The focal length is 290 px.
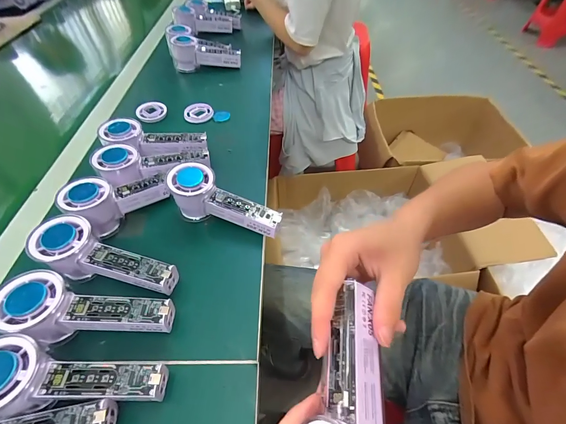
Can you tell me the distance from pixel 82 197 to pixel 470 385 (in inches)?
20.63

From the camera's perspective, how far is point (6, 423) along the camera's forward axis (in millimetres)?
223

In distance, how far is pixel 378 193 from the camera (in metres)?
1.077

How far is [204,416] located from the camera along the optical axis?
0.868 feet

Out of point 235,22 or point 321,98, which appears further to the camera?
point 321,98

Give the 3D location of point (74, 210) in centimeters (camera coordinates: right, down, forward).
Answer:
(-23.5, -0.2, 33.0)

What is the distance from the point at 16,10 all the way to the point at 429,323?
1392 millimetres

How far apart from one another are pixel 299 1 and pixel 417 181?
2.283 ft

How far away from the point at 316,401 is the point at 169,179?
0.922 ft

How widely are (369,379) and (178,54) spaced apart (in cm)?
68.2

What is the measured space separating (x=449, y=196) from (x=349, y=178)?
69.1 centimetres

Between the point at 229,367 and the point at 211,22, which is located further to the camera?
the point at 211,22

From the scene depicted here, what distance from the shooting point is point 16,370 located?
0.756 feet

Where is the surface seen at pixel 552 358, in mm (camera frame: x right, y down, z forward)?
(234, 128, 255)

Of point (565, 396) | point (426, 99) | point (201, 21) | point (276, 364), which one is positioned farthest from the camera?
point (426, 99)

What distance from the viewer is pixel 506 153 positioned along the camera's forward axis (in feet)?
4.590

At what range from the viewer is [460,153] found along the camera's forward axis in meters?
1.459

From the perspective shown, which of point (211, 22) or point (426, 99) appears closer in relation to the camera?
point (211, 22)

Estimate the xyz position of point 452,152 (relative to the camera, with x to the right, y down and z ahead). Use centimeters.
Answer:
(84.5, -29.7, 146.7)

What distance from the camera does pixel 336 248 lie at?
242 mm

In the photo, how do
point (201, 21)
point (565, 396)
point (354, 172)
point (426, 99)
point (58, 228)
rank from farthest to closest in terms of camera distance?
point (426, 99) → point (354, 172) → point (201, 21) → point (58, 228) → point (565, 396)

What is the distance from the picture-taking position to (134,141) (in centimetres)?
42.7

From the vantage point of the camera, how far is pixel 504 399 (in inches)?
13.41
